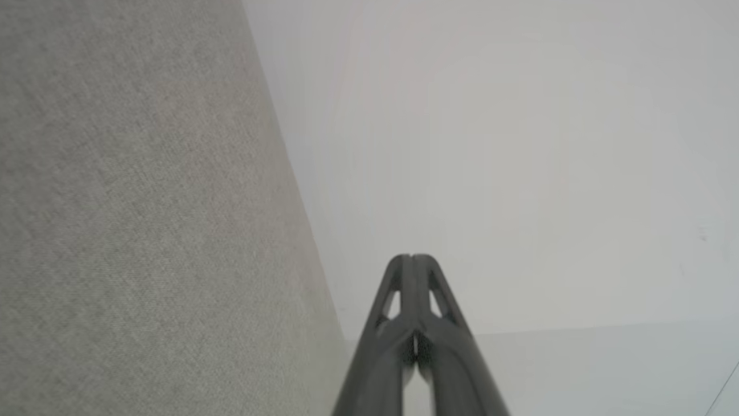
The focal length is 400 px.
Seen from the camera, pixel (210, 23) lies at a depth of 28.4cm.
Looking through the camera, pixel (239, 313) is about 28.1cm away.
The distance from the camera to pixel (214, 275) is 25.6cm.
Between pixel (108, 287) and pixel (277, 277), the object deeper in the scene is pixel (277, 277).
